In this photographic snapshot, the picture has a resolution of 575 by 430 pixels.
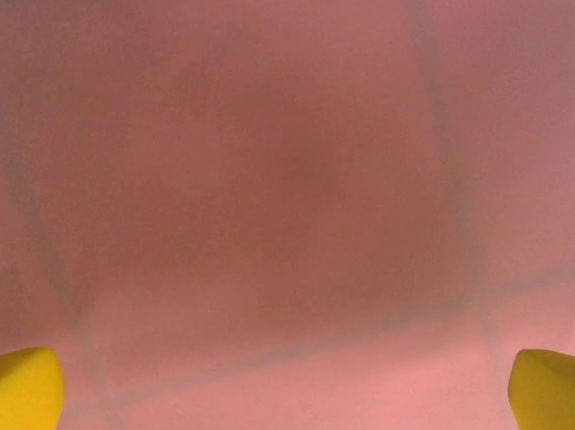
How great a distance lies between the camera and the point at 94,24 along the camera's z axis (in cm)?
10.1

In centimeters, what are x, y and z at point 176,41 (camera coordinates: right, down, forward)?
(-2.5, -4.0, 10.2)

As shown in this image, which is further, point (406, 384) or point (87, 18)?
point (406, 384)

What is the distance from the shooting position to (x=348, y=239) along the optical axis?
11.3 centimetres

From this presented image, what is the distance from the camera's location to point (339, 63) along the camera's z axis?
10.5 cm

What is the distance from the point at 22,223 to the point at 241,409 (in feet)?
0.240

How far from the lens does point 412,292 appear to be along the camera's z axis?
11.6 centimetres

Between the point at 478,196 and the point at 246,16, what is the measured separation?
0.070 meters

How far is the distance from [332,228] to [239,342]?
38mm

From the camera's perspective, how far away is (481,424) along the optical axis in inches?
4.90

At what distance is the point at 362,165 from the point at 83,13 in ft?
0.240

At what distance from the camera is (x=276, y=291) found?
114 mm

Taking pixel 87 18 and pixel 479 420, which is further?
pixel 479 420

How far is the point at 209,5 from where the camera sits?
10.1 cm

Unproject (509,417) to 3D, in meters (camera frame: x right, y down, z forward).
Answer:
(0.060, 0.055, 0.124)

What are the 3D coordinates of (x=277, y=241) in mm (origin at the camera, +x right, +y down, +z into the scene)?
(-2, 7, 112)

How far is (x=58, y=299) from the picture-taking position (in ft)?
0.369

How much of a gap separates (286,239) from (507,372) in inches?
2.74

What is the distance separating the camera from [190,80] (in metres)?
0.104

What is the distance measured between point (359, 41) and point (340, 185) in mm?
34
